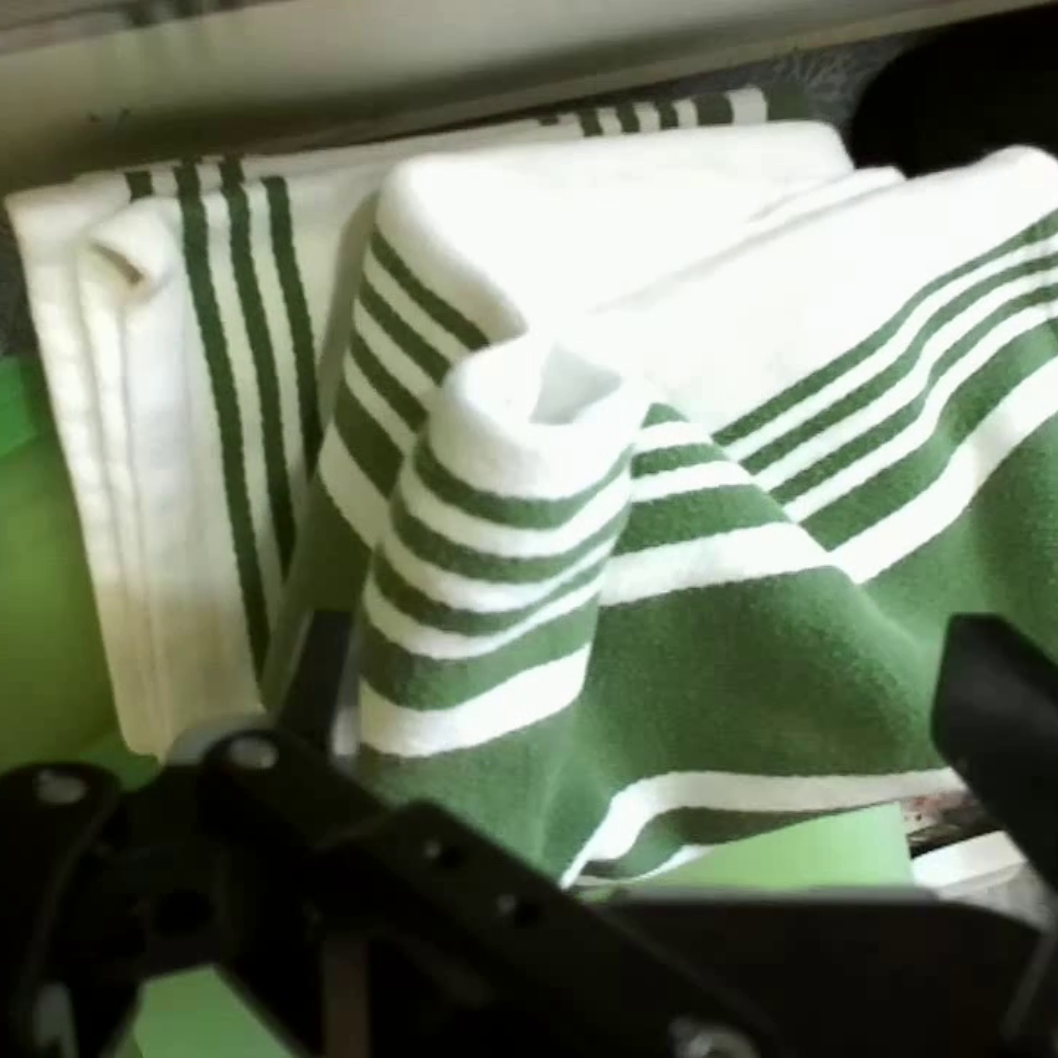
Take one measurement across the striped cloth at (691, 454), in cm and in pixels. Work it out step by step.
Real size ≈ 19.5 cm
Opposite edges: (664, 136), (725, 839)
Size in pixels = √((725 - 664)² + (839 - 136)²) = 706 px
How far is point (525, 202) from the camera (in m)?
0.287
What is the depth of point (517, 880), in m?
0.089
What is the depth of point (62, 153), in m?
0.281
